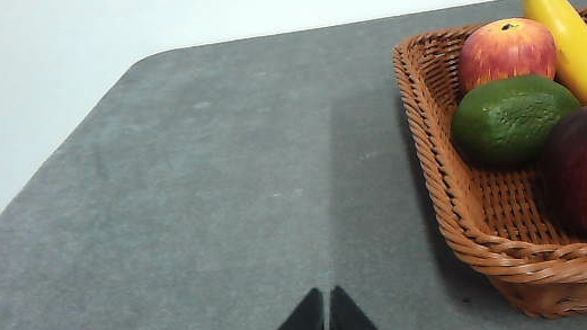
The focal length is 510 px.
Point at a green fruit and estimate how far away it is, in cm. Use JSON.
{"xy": [503, 122], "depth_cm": 31.1}
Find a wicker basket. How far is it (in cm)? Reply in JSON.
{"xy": [552, 274], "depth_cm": 20.1}
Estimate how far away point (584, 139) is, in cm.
25.7
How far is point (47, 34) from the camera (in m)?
0.70
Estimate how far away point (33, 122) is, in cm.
76.4
